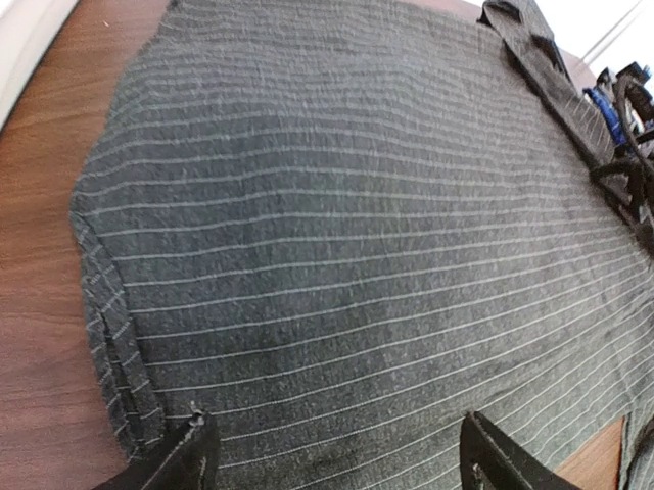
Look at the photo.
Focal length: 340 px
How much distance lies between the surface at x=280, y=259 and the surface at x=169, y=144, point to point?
90 mm
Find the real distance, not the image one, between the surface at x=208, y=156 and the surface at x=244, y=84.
66 mm
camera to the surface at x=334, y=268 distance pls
169 mm
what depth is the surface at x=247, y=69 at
205 mm
